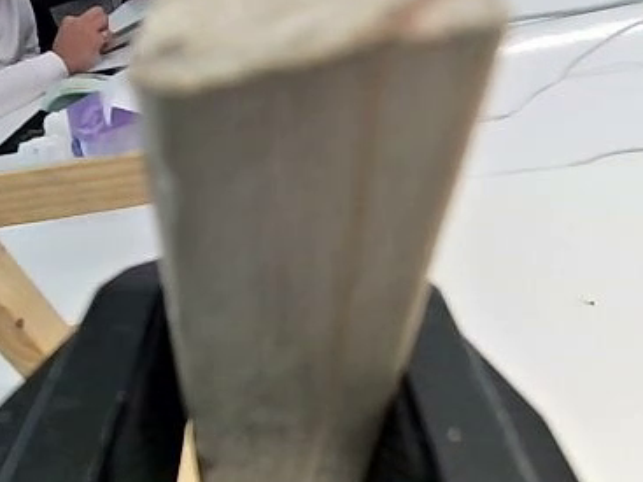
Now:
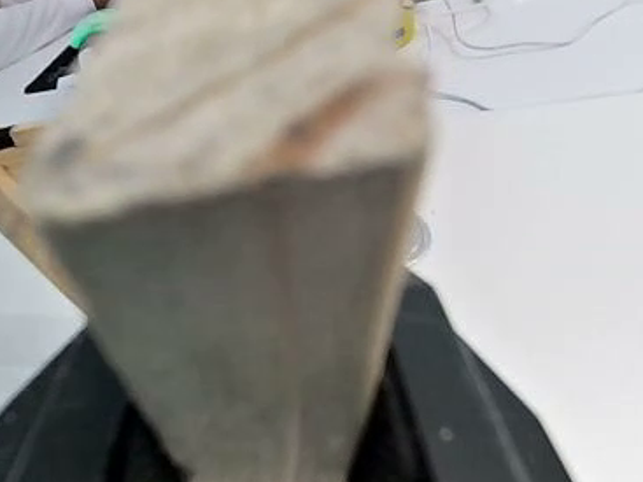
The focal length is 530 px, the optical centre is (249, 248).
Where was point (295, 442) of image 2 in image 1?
on the gripper
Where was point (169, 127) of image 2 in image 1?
moved
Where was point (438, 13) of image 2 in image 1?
hidden
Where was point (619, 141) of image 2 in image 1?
[551, 216]
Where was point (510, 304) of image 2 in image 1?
hidden
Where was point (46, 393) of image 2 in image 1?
on the gripper
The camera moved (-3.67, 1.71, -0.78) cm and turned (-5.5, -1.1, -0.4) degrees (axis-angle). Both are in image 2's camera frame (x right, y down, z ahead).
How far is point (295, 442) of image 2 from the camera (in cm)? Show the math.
Same point in image 1: it moves with the camera, so can't triangulate
Estimated depth ≈ 6.2 cm
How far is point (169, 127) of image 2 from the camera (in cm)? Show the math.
Same point in image 1: it moved, so can't triangulate
Estimated depth ≈ 4.7 cm
